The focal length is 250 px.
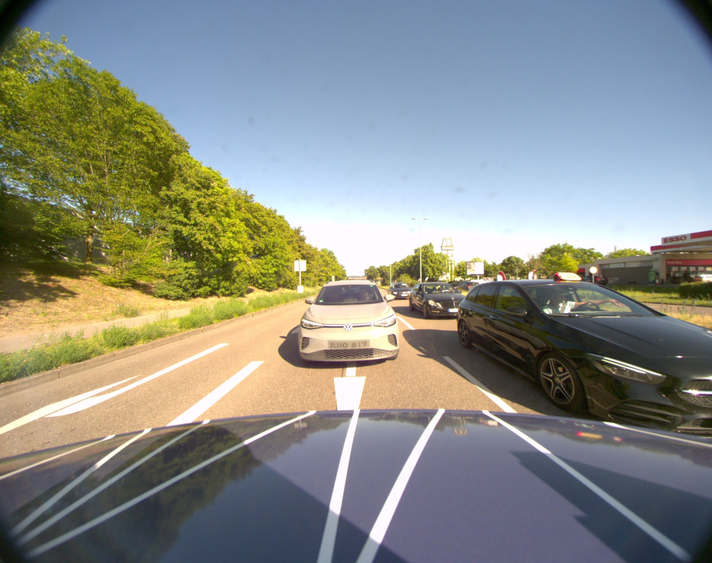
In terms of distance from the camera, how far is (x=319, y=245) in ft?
260

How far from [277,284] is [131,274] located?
19.3 m

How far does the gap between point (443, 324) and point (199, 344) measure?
8225 millimetres

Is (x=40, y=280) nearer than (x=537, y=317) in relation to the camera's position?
No

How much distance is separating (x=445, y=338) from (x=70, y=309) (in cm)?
1402

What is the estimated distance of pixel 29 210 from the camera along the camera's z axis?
1054 cm

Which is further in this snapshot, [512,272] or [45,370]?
[512,272]

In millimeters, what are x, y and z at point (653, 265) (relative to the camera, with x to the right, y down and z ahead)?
(41375, -2630, 34926)

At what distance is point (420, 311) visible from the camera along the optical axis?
436 inches

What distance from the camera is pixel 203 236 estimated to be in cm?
1405

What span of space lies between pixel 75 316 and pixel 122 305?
5.00 feet

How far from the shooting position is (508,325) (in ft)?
12.0

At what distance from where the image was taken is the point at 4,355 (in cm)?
566

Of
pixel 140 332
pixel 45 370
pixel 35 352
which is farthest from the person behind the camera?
pixel 140 332

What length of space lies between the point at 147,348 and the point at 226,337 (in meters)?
2.08

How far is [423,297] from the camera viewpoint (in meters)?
10.9

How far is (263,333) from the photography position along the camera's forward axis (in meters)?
8.77

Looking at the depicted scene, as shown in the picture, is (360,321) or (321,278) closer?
(360,321)

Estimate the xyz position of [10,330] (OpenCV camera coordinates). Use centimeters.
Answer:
(-1028, 136, 741)

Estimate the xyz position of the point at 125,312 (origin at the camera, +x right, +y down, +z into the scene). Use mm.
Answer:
(-9957, 1192, 10730)

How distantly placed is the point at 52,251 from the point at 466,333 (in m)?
17.3

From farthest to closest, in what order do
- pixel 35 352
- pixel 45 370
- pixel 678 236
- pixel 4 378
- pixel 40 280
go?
1. pixel 678 236
2. pixel 40 280
3. pixel 35 352
4. pixel 45 370
5. pixel 4 378

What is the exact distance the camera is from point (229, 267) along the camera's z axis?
1984 centimetres
